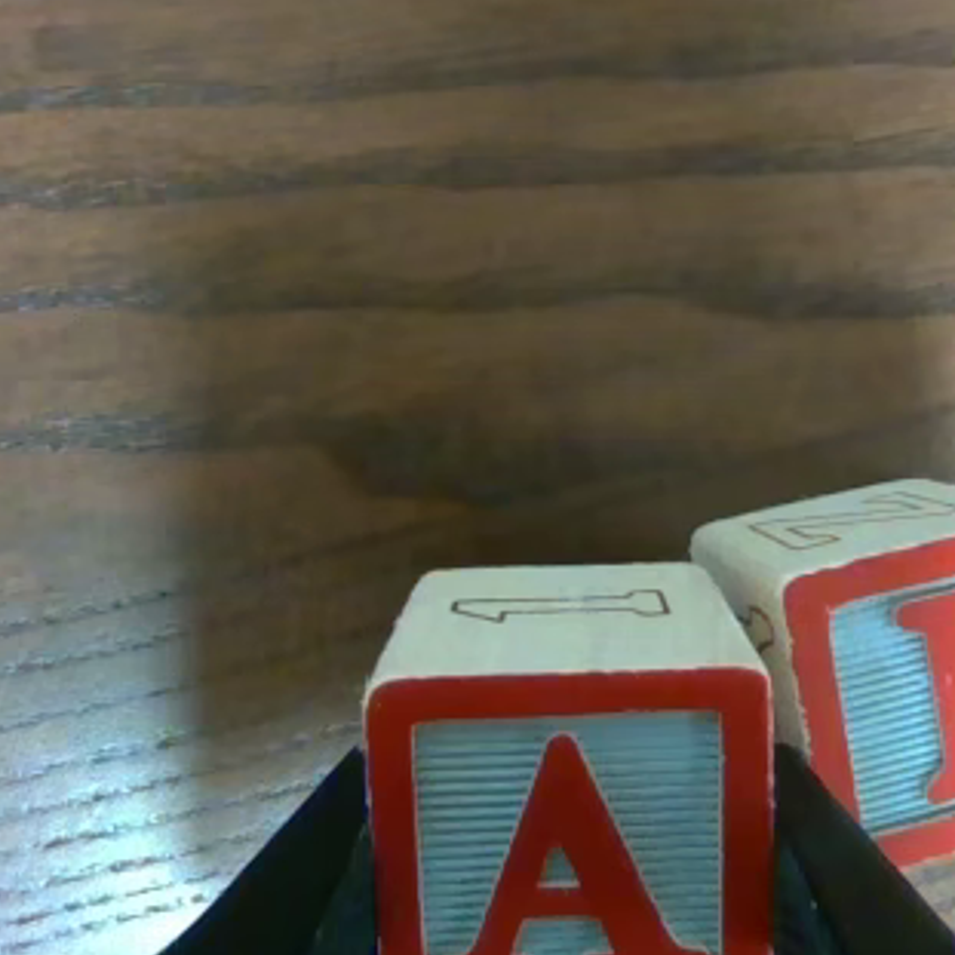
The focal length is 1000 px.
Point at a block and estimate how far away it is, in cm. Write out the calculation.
Pixel: (569, 686)
Edge pixels: (370, 778), (772, 778)
Apparent span = 772 - 370 = 402 px
Physical span ≈ 3.0 cm
Depth = focal length × physical span / apparent span = 1000 × 3.0 / 402 = 7.5 cm
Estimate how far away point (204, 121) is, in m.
0.11
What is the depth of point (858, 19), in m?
0.12
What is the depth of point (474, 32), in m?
0.11
